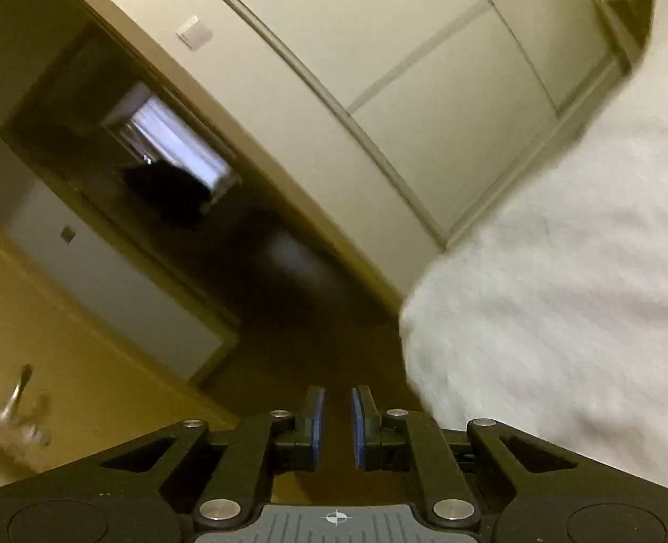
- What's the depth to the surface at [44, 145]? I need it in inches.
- 61.1 in
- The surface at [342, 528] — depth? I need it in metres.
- 0.050 m
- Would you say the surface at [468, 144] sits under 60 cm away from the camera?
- No
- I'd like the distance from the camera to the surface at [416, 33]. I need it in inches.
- 45.5 in
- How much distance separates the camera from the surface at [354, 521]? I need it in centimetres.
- 5.2 cm
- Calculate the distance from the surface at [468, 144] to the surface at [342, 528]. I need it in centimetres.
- 148.8 cm
